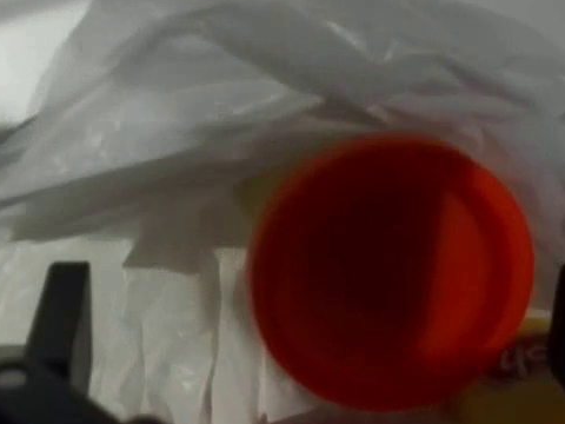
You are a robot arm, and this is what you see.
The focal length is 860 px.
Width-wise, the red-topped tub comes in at 5.2 cm.
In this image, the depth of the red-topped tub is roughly 16.0 cm.
